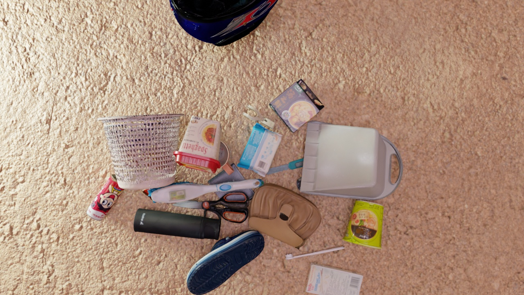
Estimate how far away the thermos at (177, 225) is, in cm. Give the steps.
Edge pixels: (134, 219), (220, 229)
Real size across the view ≈ 25.3 cm
Size in pixels = √((220 − 134)² + (229 − 219)²) = 87 px
Focal length ≈ 380 px
Depth = focal length × real size ÷ size in pixels = 380 × 25.3 ÷ 87 = 110.5 cm
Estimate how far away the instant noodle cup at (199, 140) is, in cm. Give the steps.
Edge pixels: (197, 116), (197, 169)
Real size across the view ≈ 13.8 cm
Size in pixels = 169 − 116 = 53 px
Depth = focal length × real size ÷ size in pixels = 380 × 13.8 ÷ 53 = 98.9 cm
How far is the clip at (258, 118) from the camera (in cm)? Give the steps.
Edge pixels: (247, 106), (274, 126)
Real size across the view ≈ 9.8 cm
Size in pixels = √((274 − 247)² + (126 − 106)²) = 34 px
Depth = focal length × real size ÷ size in pixels = 380 × 9.8 ÷ 34 = 109.5 cm
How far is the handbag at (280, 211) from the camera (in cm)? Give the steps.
Edge pixels: (251, 200), (317, 228)
Real size across the view ≈ 20.5 cm
Size in pixels = √((317 − 251)² + (228 − 200)²) = 72 px
Depth = focal length × real size ÷ size in pixels = 380 × 20.5 ÷ 72 = 108.2 cm
